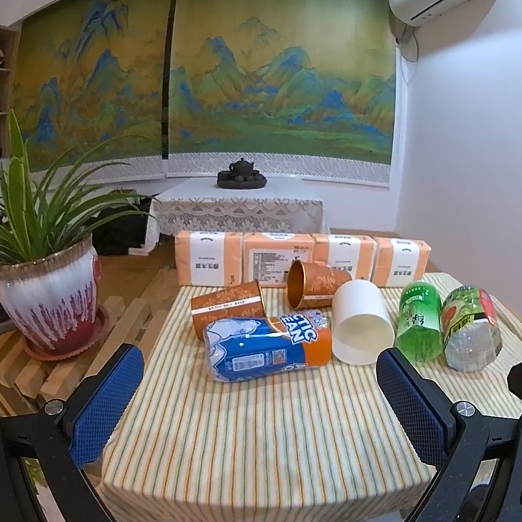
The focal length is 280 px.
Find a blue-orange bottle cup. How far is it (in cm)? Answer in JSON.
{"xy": [266, 347], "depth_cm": 26.5}
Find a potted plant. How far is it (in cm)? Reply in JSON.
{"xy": [49, 304], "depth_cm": 25.7}
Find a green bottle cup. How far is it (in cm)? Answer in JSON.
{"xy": [419, 322], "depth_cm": 29.6}
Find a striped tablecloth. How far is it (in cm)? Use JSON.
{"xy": [259, 433], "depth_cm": 22.7}
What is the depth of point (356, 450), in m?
0.21
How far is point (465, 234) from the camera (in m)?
1.11
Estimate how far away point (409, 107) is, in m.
1.52
